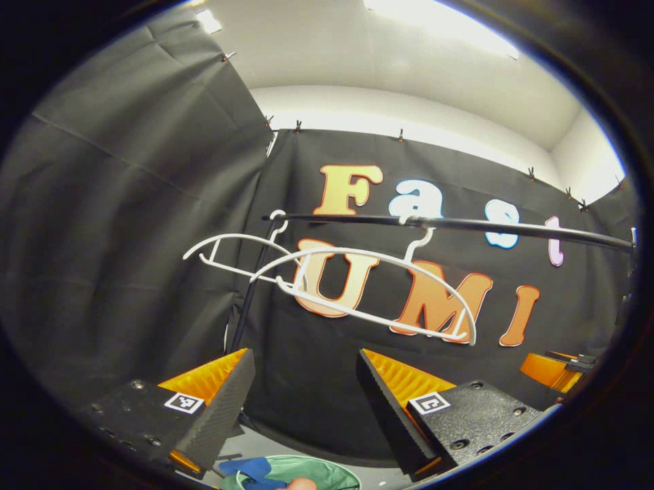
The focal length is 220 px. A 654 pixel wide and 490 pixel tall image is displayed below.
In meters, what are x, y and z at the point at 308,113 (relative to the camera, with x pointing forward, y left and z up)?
(1.722, 0.147, 1.420)

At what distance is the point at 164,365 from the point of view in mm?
500

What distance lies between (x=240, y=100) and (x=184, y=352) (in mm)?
1222

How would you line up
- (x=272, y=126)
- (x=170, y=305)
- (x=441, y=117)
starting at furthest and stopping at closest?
(x=441, y=117)
(x=272, y=126)
(x=170, y=305)

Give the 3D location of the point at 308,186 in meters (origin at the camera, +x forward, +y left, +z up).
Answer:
(0.933, 0.077, 0.294)

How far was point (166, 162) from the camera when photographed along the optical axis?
0.47m

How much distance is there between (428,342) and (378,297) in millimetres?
285

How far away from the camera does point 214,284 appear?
2.616ft

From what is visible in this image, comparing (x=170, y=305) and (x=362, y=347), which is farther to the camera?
(x=362, y=347)

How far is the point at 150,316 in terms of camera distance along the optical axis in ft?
1.56

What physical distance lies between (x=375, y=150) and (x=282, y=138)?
51.6cm

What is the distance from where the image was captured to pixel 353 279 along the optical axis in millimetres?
794

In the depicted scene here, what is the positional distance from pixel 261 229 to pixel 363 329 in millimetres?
647

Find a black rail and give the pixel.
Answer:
[488,225]

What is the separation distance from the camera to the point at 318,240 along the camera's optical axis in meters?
0.87

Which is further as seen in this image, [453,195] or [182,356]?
[453,195]

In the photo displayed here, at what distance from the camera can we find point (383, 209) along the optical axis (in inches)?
32.83

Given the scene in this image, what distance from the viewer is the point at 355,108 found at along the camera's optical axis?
164.2 cm
